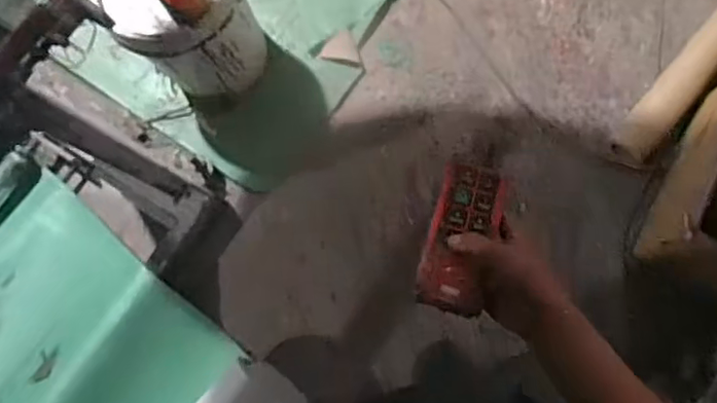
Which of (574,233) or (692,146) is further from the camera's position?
(574,233)

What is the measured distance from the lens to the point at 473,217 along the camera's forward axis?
0.63 metres

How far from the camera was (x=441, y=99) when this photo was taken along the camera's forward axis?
1593mm

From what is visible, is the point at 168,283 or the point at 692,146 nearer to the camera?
the point at 692,146

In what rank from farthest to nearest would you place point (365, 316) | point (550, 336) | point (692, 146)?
point (365, 316), point (692, 146), point (550, 336)

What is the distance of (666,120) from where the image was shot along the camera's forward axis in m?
1.47

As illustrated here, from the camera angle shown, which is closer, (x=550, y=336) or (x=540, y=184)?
(x=550, y=336)

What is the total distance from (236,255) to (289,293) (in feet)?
0.55

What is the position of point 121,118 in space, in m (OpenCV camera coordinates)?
(-0.620, -0.226, 1.653)

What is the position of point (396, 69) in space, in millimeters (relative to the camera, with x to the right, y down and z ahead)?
(108, -366, 1617)

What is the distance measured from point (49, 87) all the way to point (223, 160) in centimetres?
48.1

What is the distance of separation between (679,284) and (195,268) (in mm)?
1185

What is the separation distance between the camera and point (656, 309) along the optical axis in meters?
1.47

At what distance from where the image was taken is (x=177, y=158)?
1.58m

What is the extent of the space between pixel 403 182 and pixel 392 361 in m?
0.45

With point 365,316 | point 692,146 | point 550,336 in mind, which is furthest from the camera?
point 365,316

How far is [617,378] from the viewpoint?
0.51 metres

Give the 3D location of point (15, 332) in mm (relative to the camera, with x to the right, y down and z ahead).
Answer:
(-816, 308, 1585)

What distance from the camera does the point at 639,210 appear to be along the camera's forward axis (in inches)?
59.10

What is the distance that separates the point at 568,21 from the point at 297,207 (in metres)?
0.92

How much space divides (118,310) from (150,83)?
0.61 meters

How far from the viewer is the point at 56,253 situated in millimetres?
1608

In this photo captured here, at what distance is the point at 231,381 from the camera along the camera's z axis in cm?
136.8
